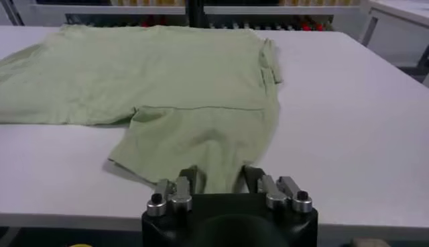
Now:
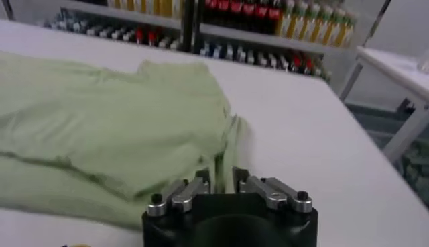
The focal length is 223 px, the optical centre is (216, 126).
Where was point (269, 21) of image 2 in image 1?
out of view
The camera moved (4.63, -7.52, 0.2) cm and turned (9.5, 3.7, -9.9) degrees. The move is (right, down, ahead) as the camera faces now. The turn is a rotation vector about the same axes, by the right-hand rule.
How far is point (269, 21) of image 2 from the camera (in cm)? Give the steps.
In image 1: out of view, so can't triangulate
Depth ≈ 126.3 cm
